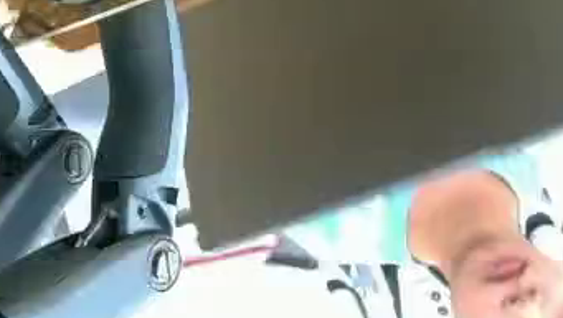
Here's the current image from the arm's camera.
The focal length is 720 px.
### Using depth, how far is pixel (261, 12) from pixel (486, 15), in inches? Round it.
4 inches

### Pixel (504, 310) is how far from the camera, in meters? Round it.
Roughly 0.86 meters.

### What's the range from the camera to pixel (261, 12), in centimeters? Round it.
Around 39 centimeters.

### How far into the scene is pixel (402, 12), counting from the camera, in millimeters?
It's about 356 millimeters away.

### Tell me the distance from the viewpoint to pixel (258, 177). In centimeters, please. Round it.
It's roughly 34 centimeters from the lens.

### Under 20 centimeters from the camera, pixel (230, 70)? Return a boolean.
false

